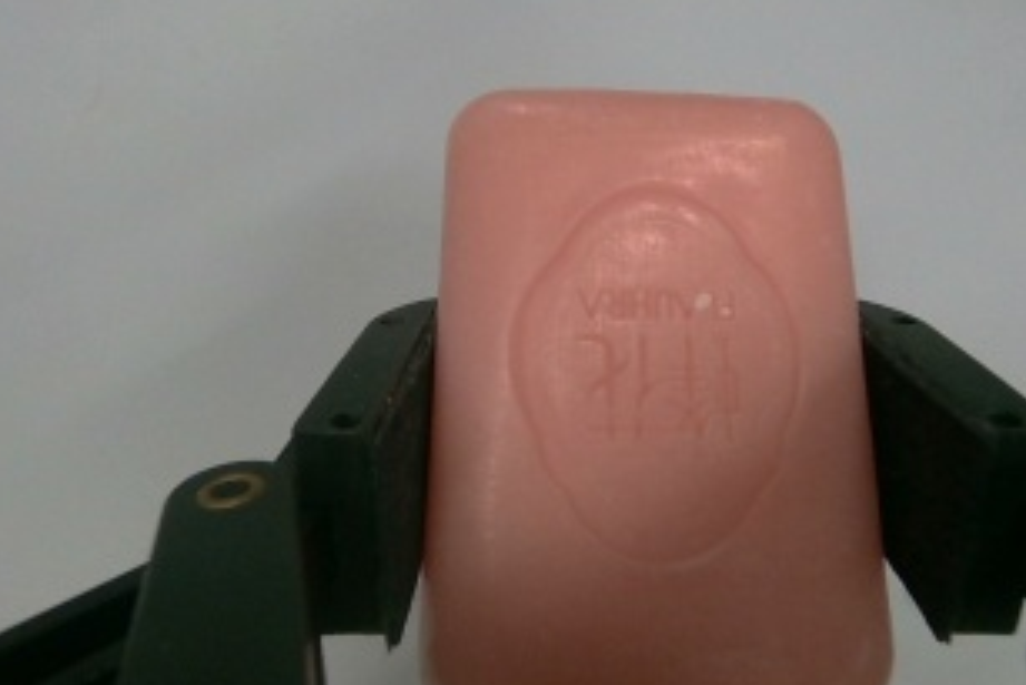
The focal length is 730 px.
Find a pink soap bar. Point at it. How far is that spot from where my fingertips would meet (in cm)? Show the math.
Where the fingertips would meet: at (627, 352), depth ≈ 11.2 cm
Pink soap bar: at (656, 579), depth ≈ 6.7 cm
Ahead = object depth - fingertip depth = 6.7 - 11.2 = -4.5 cm
Right of the fingertips ≈ -0.2 cm
Down from the fingertips ≈ 1.8 cm
Total distance = √(ahead² + right² + down²) = √((-4.5)² + (-0.2)² + 1.8²) = 4.9 cm
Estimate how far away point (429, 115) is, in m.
0.18
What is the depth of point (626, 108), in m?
0.08
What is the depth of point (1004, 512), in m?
0.07
